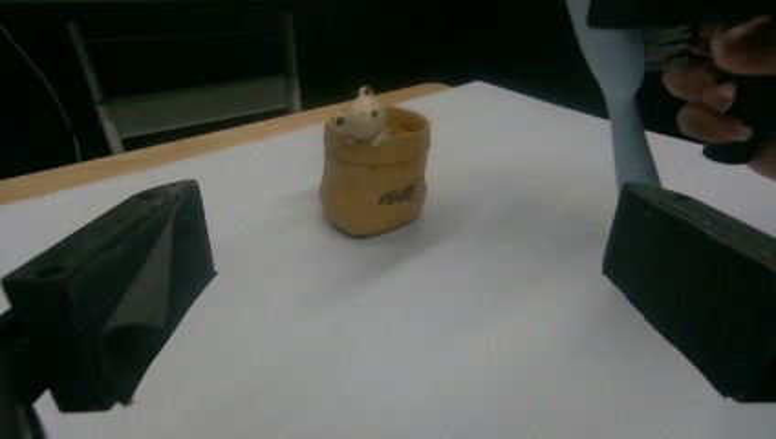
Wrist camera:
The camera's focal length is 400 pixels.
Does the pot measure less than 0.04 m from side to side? No.
